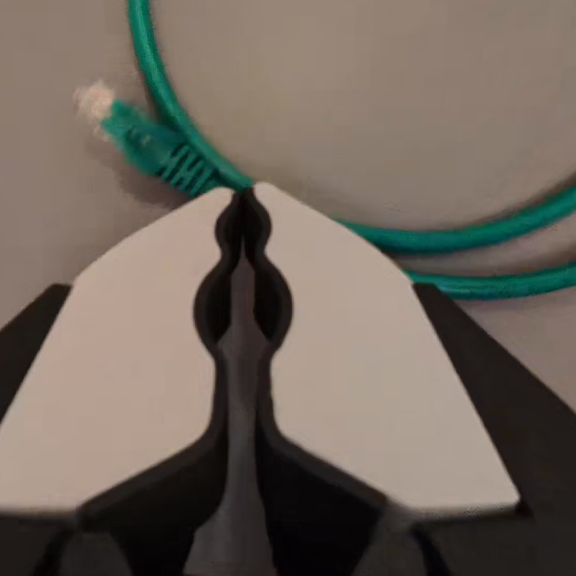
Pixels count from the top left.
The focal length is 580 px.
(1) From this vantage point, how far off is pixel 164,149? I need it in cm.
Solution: 14.5 centimeters
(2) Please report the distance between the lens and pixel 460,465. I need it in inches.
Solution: 2.8 inches
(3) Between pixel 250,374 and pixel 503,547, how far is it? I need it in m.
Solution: 0.097 meters
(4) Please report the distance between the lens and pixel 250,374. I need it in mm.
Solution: 155 millimeters
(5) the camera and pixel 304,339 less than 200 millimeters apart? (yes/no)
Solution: Yes
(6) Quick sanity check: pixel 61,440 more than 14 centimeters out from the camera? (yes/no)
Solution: No
